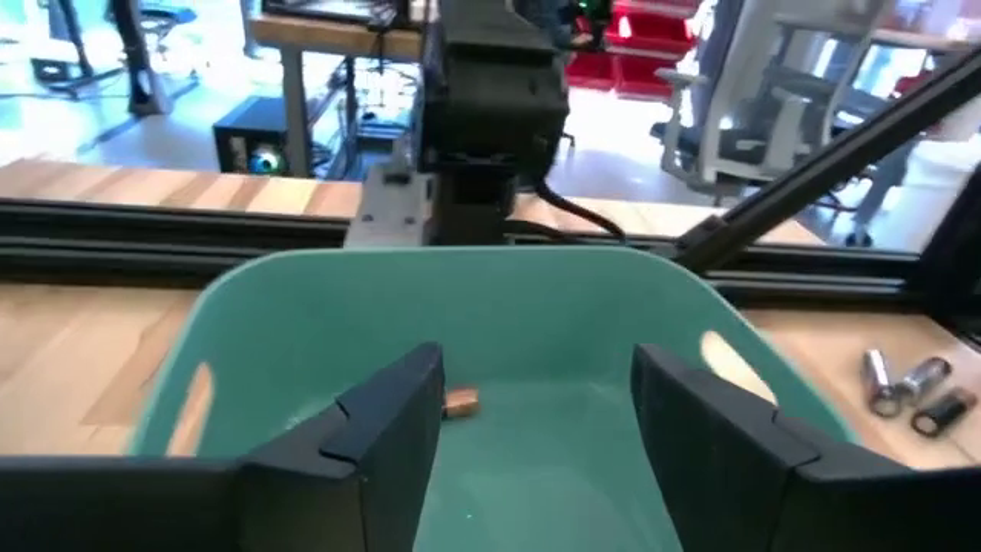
Operator: Is the black-and-silver battery at (883, 404) sitting left or right of the fingertips?
Robot: right
Operator: fingers to the teal bin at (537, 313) how far
Report lengths in cm. No need to be exact. Leave out the unit.
Robot: 14
Operator: How much left-right adjustment before the fingers are lined up with the copper-topped battery at (462, 405) (cm)? No need to be exact.
Robot: 3 left
Operator: What's the approach distance from the fingertips to the copper-topped battery at (462, 405) (cm)? No need to be exact. Leave out the unit.
Robot: 11
Operator: How far does the hand have to reach forward to get level with the black-and-silver battery at (883, 404) (cm)? No need to be exact. Leave out the unit.
Robot: 15
Operator: I'd like to know the vertical offset, gripper frame, from my fingers' line to the black-and-silver battery at (883, 404). Report lengths in cm. No need to be exact.
Robot: 11 down
